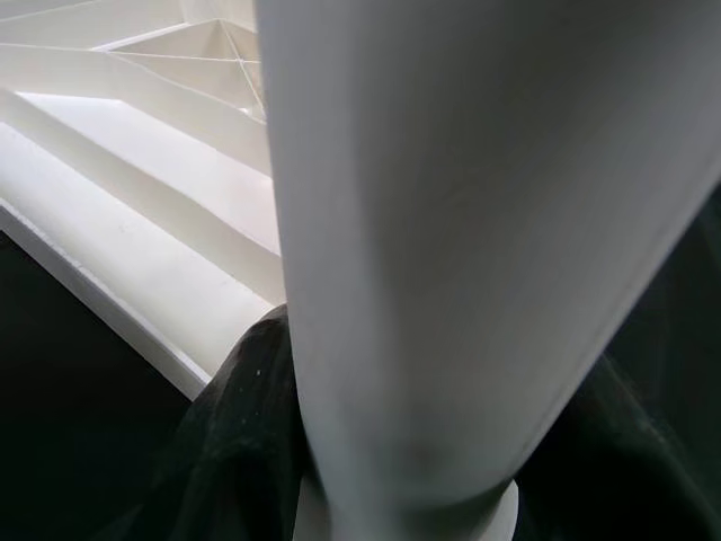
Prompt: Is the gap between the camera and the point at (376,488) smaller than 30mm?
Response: No.

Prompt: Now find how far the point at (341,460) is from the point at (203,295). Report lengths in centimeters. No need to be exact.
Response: 13

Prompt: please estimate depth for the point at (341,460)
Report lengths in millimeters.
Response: 61

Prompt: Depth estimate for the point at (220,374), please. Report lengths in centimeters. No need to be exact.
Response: 6

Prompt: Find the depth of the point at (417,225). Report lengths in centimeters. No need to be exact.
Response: 5

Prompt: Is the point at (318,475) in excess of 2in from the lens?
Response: Yes.

